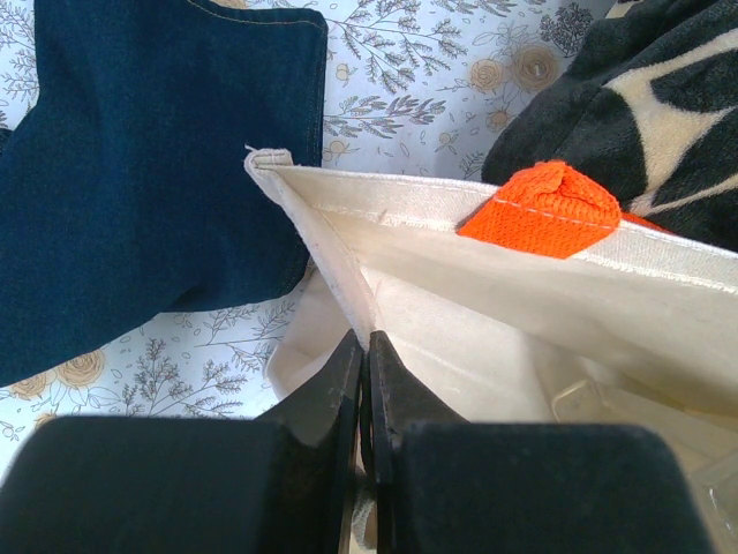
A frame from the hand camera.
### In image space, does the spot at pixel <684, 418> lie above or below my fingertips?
below

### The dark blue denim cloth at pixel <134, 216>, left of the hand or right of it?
left

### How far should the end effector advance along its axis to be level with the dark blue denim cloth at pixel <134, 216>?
about 12.5 cm

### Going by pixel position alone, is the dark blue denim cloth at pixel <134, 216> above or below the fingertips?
above

